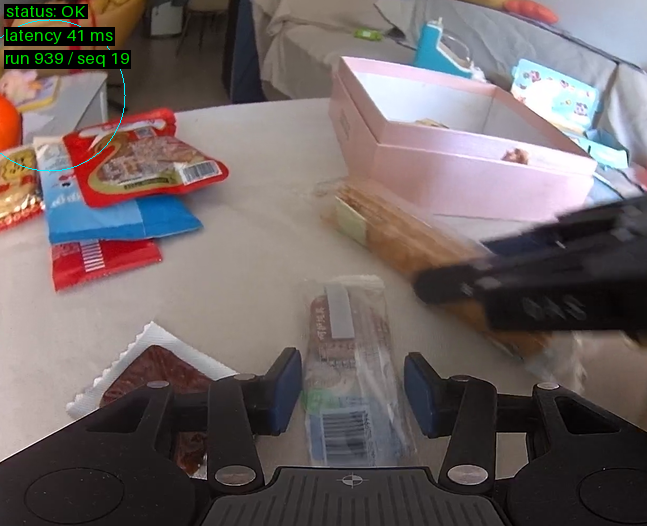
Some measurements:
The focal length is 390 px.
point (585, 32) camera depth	102.0 cm
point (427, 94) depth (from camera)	41.0 cm
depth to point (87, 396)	13.9 cm
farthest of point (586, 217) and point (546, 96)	point (546, 96)
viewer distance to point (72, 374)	14.5 cm
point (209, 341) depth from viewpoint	17.3 cm
